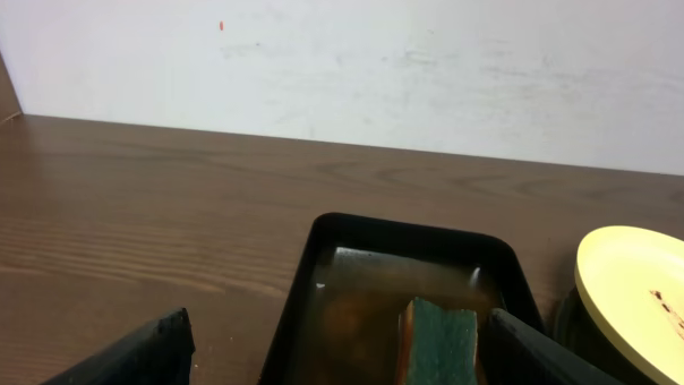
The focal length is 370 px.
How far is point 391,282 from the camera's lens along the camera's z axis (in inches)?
13.24

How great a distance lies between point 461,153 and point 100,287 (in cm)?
51.4

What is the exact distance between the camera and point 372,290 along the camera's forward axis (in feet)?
1.069

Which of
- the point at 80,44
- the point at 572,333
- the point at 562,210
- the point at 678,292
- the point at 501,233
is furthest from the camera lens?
the point at 80,44

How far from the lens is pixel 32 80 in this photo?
1.849ft

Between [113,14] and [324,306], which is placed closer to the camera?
[324,306]

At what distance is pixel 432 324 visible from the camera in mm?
263

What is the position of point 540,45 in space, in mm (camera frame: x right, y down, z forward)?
(274, -203, 510)

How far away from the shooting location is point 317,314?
0.297 m

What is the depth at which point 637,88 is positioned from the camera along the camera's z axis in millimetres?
540

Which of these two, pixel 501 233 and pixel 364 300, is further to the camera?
pixel 501 233

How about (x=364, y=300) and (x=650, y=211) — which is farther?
(x=650, y=211)

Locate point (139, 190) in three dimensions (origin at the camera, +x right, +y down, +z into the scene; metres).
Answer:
(-0.244, -0.002, 0.438)

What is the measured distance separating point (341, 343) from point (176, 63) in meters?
0.466

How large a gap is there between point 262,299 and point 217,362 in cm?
6.5

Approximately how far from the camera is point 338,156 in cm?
55.9

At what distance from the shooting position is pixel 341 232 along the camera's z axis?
0.366 metres

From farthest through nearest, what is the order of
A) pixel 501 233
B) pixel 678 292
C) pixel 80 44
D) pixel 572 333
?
pixel 80 44
pixel 501 233
pixel 678 292
pixel 572 333

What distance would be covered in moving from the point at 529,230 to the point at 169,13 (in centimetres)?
54.3

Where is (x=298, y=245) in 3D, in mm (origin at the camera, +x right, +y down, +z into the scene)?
(-45, 54, 377)

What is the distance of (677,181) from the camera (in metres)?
0.585

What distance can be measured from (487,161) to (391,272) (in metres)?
0.335

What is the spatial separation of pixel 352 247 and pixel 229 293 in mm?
126
